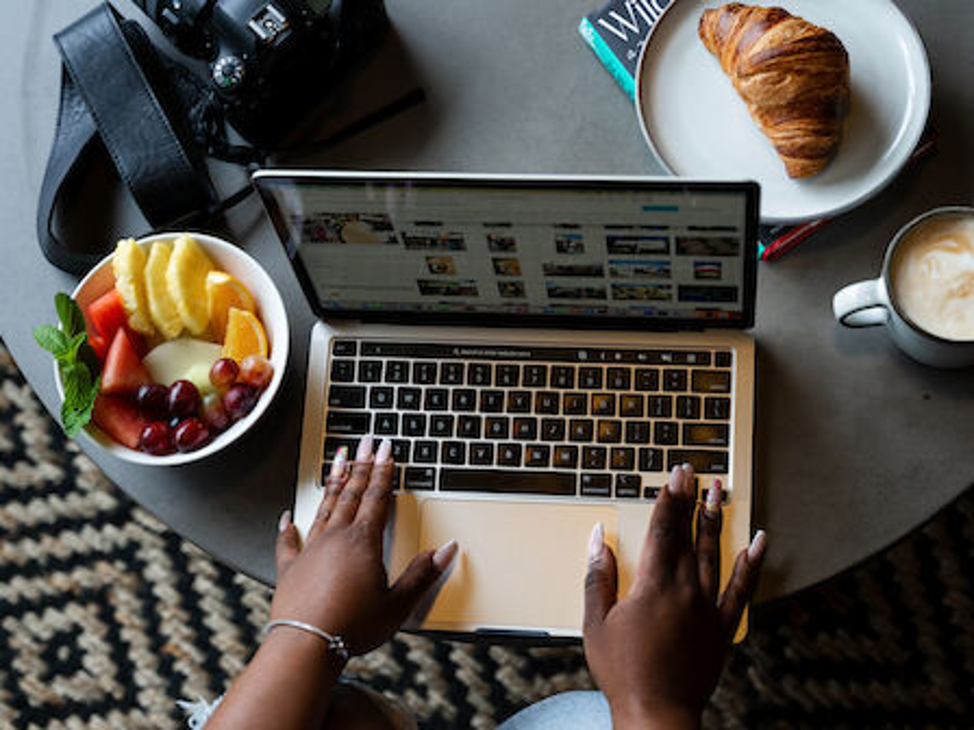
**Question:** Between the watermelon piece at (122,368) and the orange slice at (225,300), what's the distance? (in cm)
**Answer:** 8.3 centimeters.

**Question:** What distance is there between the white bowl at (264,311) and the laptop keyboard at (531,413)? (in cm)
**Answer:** 19.7 centimeters.

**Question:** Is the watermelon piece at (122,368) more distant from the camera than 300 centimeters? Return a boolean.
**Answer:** False

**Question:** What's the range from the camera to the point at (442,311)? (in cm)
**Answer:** 114.1 centimeters.

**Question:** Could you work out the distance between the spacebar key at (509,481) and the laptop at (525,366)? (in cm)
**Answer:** 8.0 centimeters.

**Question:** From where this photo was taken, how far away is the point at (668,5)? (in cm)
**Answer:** 118.3 centimeters.

